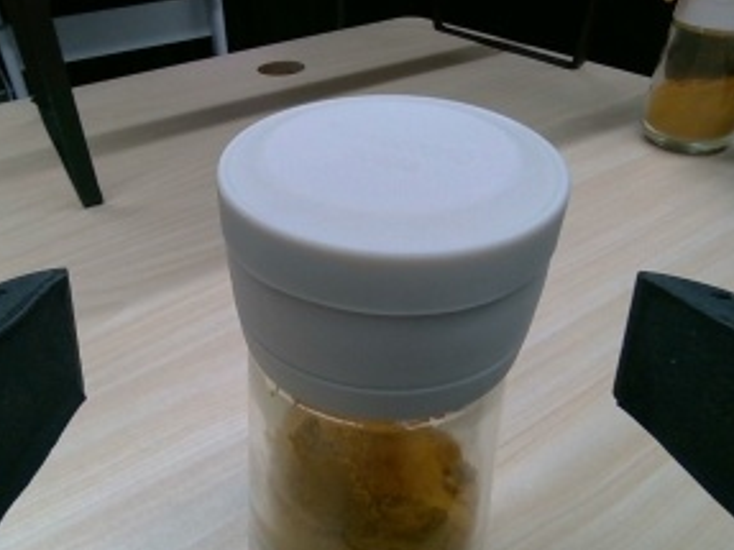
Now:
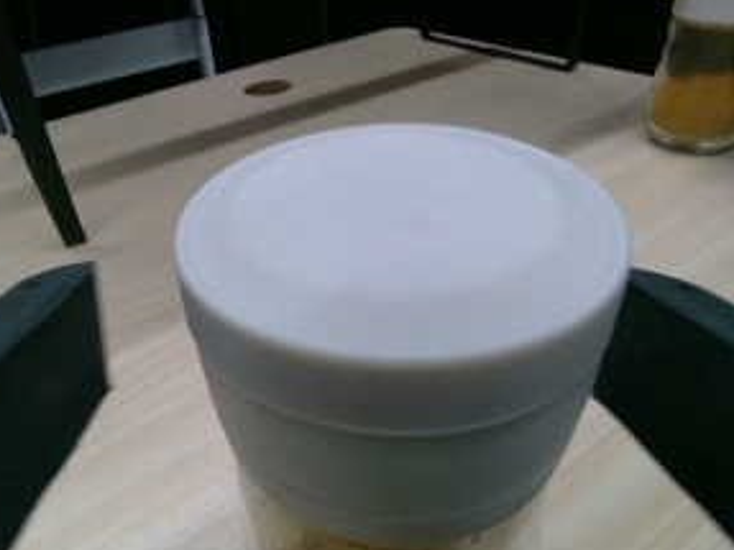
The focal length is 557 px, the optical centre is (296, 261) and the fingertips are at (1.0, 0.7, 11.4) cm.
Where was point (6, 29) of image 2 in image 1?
out of view
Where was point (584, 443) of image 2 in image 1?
[554, 403]
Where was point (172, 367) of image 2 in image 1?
[181, 320]
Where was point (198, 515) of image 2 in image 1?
[202, 446]
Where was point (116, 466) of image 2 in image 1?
[129, 402]
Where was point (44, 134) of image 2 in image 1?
[70, 98]
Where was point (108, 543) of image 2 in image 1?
[121, 465]
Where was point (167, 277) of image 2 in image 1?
[179, 239]
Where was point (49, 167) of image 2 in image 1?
[72, 130]
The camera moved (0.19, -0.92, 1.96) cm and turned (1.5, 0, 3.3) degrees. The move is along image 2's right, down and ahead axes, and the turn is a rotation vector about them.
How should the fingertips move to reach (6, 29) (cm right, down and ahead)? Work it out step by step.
Match in image 1: out of view, so can't triangulate
Estimated depth ≈ 27.1 cm
Right of the camera ≈ -14.3 cm
Down from the camera ≈ -11.4 cm
From the fingertips = (right, down, depth) − fingertips = (-14.3, -11.4, 27.1) − (1.0, 0.7, 11.4) = (-15.3, -12.1, 15.7) cm
Would closing now pinch that exact spot? no
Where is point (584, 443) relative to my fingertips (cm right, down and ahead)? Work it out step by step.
Match in image 1: (554, 403)
Lens distortion: small
Without the rotation = (554, 403) rotated by (-1.5, 0, -3.3) degrees = (564, 403)
Shift in y = 403 − 443 = -40 px
Pixels from centre = 403 − 261 = 142 px
Depth = (focal length × move down − pixels from centre × move ahead) / shift = (557 × (-0.92) − 142 × 1.96) / (-40) = (-512.44 − 278.32) / (-40) = -790.76 / (-40) = 19.8 cm
Right of the camera = (x − centre x) × depth / focal length = (584 − 296) × 19.8 / 557 = 10.2 cm
Down from the camera = (y − centre y) × depth / focal length = (443 − 261) × 19.8 / 557 = 6.5 cm
From the fingertips = (right, down, depth) − fingertips = (10.2, 6.5, 19.8) − (1.0, 0.7, 11.4) = (9.2, 5.8, 8.4) cm
Would closing now pinch that exact spot? no
